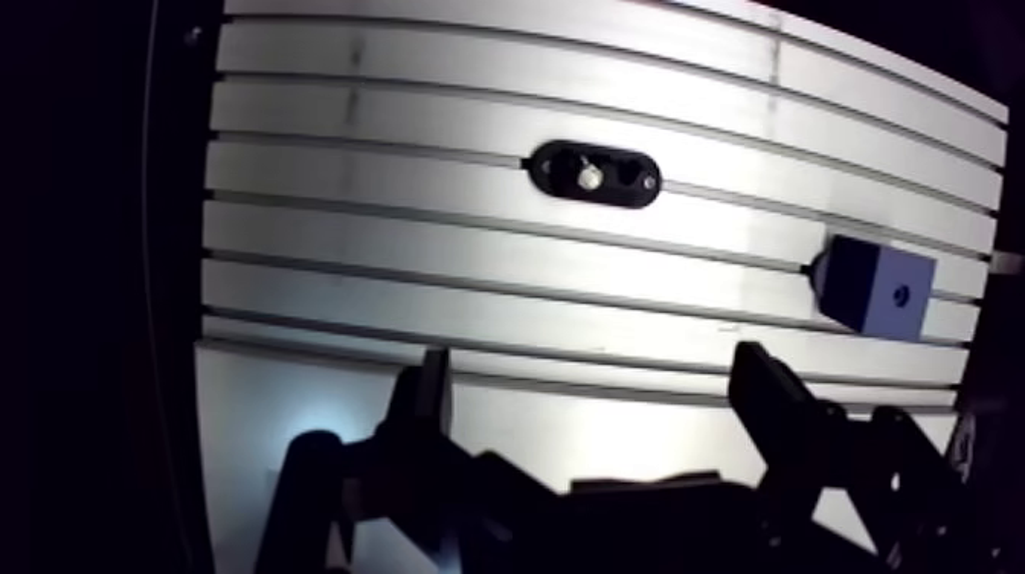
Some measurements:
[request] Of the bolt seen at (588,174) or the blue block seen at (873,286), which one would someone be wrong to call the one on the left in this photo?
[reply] the blue block
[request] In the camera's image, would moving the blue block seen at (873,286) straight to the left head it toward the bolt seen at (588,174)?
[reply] yes
